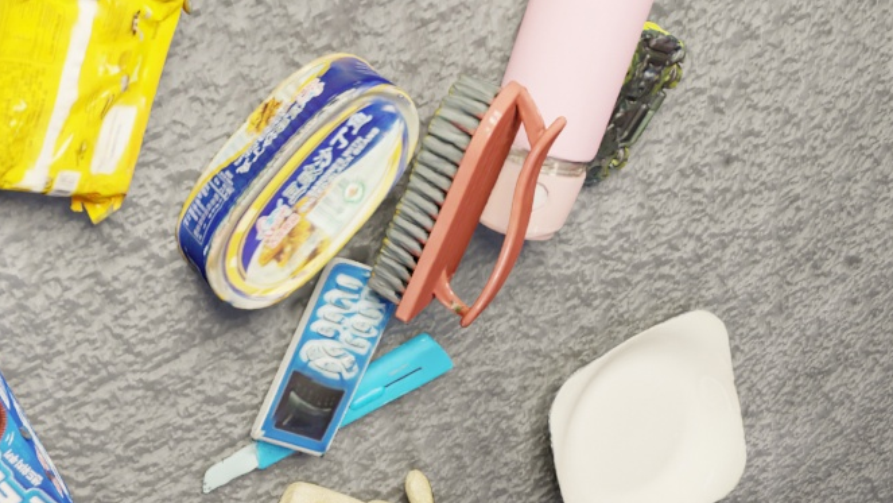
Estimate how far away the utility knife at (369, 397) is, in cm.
79.2
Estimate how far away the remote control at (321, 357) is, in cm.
75.4
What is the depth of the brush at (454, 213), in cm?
68.3
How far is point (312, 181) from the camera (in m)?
0.65
